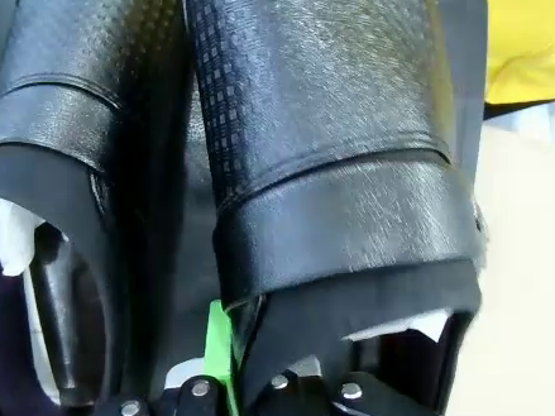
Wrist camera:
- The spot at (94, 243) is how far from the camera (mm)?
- 127 mm.
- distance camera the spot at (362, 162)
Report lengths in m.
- 0.10 m.
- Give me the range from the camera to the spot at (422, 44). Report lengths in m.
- 0.11 m.
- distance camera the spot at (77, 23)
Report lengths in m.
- 0.15 m.
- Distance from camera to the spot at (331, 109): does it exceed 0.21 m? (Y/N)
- N.
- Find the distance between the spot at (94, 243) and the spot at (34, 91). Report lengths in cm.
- 5 cm.
